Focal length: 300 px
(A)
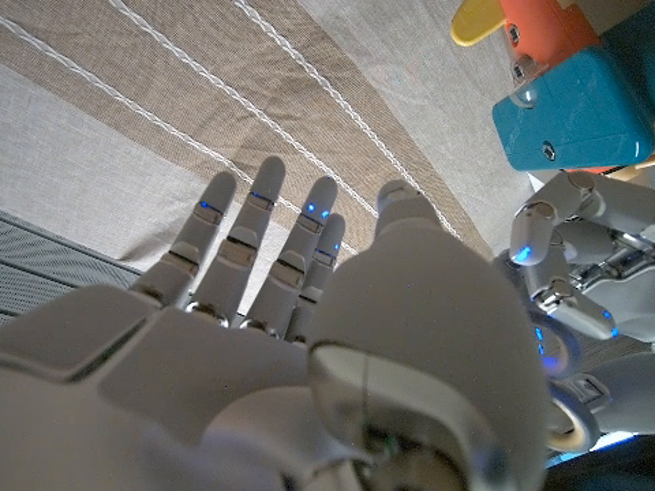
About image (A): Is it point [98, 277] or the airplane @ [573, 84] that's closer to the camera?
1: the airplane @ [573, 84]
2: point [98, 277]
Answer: 1: the airplane @ [573, 84]
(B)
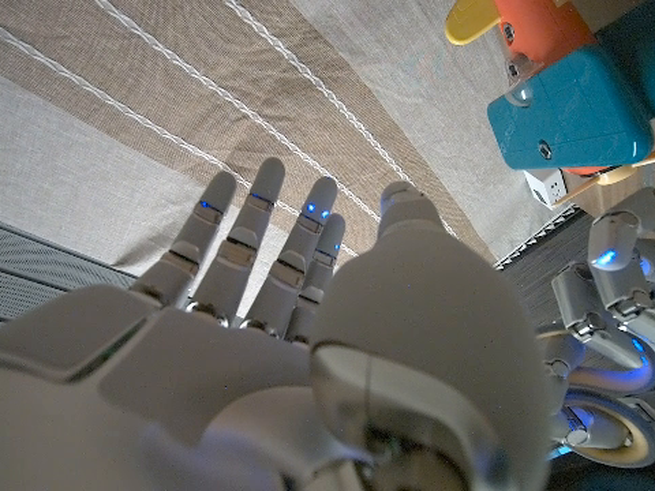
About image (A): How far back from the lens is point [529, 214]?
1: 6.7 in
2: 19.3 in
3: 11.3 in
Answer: 1: 6.7 in
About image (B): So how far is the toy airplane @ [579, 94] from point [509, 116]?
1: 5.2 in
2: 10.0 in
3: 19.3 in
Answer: 1: 5.2 in
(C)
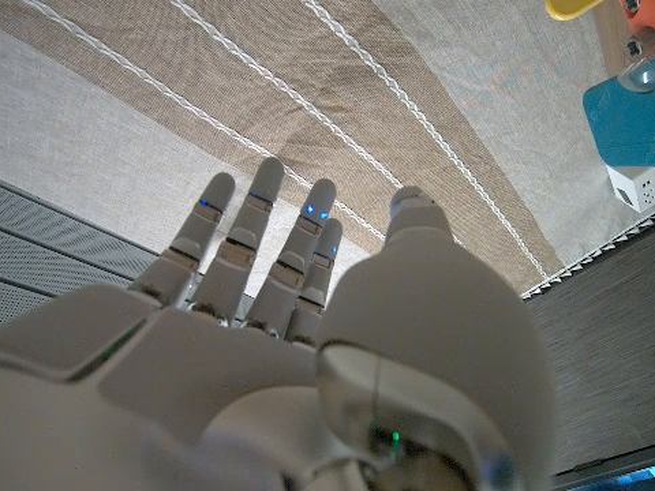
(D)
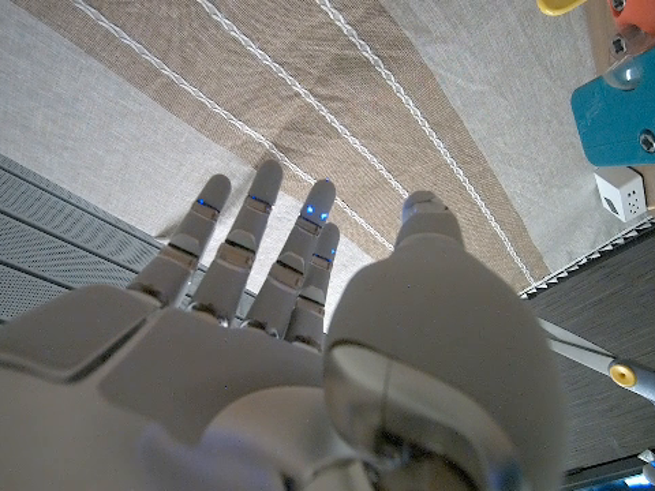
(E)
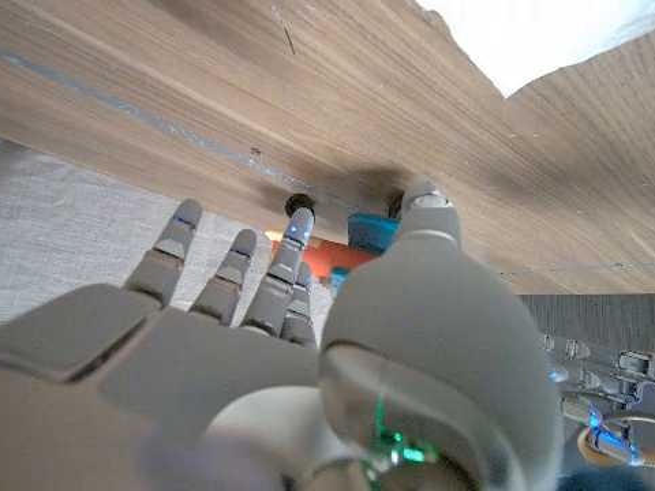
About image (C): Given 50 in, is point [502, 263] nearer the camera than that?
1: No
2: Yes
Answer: 2: Yes
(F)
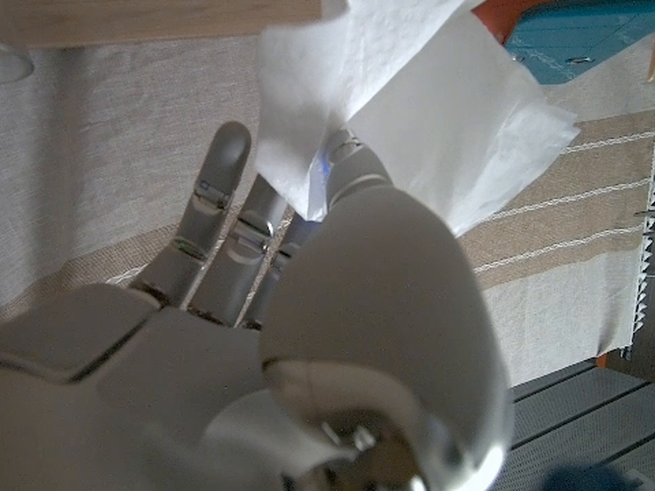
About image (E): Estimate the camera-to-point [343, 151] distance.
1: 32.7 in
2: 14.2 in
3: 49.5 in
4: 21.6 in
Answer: 2: 14.2 in
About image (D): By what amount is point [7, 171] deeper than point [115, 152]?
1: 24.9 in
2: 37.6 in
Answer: 1: 24.9 in
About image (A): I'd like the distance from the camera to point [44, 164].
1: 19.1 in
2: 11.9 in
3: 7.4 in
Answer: 1: 19.1 in
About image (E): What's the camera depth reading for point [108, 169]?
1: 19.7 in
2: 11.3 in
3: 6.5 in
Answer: 1: 19.7 in
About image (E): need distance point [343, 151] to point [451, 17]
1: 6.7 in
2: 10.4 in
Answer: 1: 6.7 in
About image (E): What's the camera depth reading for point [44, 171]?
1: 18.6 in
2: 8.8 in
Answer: 1: 18.6 in
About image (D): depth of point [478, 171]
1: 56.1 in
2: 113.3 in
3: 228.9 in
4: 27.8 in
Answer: 4: 27.8 in
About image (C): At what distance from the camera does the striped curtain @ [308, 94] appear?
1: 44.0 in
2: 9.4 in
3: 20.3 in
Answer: 3: 20.3 in
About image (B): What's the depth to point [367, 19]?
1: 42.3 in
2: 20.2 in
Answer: 2: 20.2 in
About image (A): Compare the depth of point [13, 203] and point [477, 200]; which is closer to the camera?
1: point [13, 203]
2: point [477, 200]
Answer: 1: point [13, 203]
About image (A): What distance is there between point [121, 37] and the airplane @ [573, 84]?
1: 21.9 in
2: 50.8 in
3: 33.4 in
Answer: 1: 21.9 in
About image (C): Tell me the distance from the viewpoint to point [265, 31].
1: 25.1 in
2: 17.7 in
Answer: 2: 17.7 in
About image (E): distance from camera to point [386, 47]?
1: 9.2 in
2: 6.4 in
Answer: 1: 9.2 in
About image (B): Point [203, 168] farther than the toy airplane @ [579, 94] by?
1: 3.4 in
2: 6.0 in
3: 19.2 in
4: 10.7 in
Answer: 4: 10.7 in
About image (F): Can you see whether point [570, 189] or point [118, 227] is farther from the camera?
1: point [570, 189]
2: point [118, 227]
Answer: 1: point [570, 189]
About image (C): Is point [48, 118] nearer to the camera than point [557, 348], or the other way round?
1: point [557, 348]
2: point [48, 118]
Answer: 2: point [48, 118]
